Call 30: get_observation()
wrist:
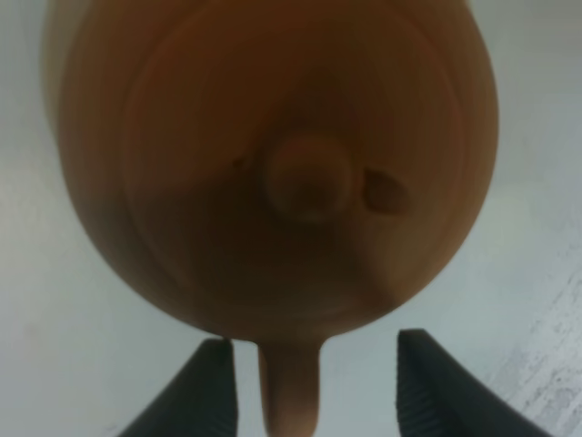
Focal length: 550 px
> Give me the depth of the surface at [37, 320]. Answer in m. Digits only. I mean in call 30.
0.168
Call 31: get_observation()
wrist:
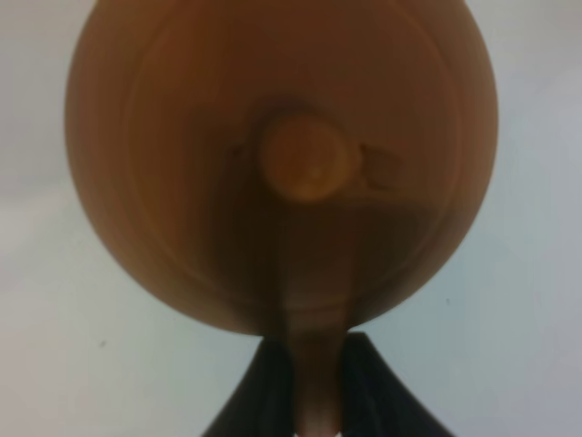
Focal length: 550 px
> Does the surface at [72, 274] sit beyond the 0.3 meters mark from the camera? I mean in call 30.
no
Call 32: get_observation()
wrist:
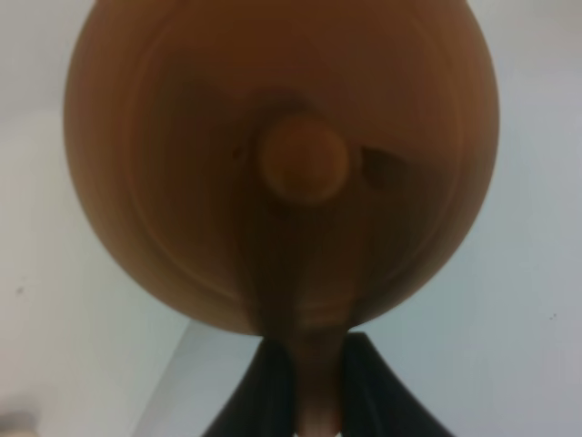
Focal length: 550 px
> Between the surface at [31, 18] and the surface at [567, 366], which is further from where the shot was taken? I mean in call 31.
surface at [567, 366]
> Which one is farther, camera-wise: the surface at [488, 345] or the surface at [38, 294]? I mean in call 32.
surface at [488, 345]
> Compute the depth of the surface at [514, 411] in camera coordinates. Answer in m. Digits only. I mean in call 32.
0.399
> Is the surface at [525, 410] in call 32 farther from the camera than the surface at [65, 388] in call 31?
yes
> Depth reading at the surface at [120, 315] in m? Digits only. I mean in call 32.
0.354
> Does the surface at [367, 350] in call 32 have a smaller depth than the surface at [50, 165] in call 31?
yes
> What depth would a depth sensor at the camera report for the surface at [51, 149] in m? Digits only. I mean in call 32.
0.203
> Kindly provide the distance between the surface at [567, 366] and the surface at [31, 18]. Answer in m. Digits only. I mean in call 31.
0.358
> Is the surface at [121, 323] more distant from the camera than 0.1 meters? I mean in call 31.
yes
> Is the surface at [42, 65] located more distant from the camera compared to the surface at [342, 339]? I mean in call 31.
yes
